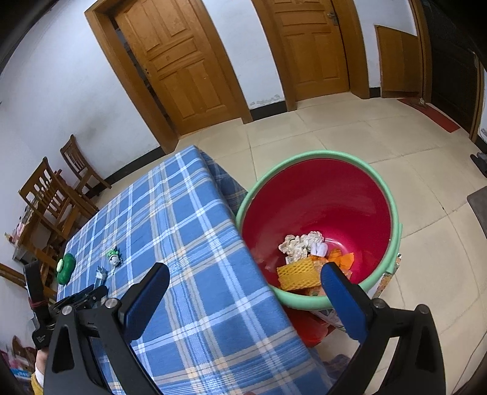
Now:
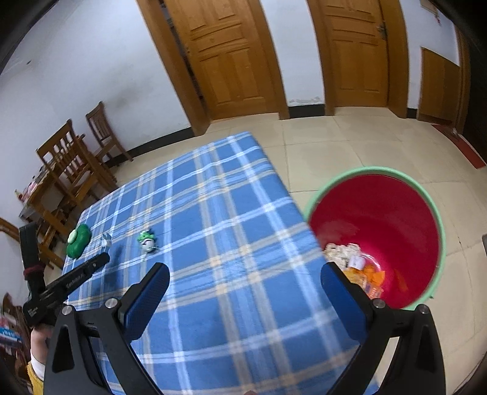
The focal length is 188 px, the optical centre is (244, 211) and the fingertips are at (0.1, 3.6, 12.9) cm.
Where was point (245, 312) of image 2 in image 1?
[182, 303]
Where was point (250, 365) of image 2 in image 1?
[189, 350]
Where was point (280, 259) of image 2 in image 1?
[207, 255]
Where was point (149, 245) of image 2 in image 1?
[114, 260]
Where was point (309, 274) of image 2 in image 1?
[230, 265]
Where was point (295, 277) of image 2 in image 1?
[219, 269]
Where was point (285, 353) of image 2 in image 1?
[214, 338]
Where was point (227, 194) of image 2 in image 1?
[170, 207]
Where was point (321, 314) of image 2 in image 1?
[244, 301]
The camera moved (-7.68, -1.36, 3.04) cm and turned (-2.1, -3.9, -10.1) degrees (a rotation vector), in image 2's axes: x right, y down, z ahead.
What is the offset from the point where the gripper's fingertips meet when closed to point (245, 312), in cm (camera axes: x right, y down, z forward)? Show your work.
Same point in image 1: (182, 303)
Lens distortion: too large to triangulate
Estimated depth ≈ 16.7 cm
Right of the camera ≈ 0.2 cm
Down from the camera ≈ 10.0 cm
From the fingertips = (right, down, depth) - fingertips = (0.2, 10.0, 16.7) - (0.1, 3.6, 12.9) = (0.1, 6.4, 3.8) cm
If I closed now, would that point be between the fingertips? no
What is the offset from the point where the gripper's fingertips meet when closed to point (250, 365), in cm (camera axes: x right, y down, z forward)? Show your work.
Same point in image 1: (189, 350)
Lens distortion: too large to triangulate
Estimated depth ≈ 13.0 cm
Right of the camera ≈ 0.6 cm
Down from the camera ≈ 14.4 cm
From the fingertips = (right, down, depth) - fingertips = (0.6, 14.4, 13.0) - (0.1, 3.6, 12.9) = (0.5, 10.8, 0.1) cm
If I closed now, would that point be between the fingertips? no
